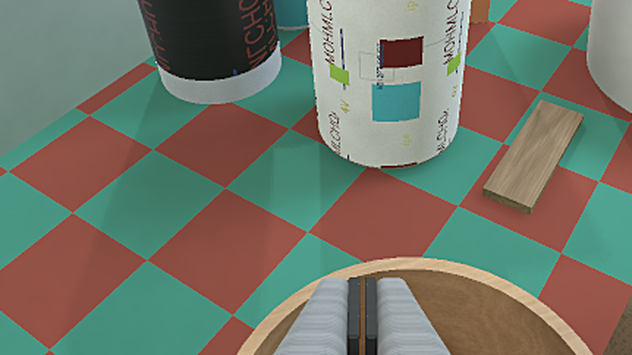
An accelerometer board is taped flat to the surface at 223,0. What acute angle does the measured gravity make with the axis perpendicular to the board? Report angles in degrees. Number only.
90
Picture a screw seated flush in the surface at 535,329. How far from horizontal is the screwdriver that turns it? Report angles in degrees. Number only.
4
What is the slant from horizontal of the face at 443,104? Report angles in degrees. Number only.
90
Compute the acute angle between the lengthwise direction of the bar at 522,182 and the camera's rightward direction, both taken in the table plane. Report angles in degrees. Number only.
55
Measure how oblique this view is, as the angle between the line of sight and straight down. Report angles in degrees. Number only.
43
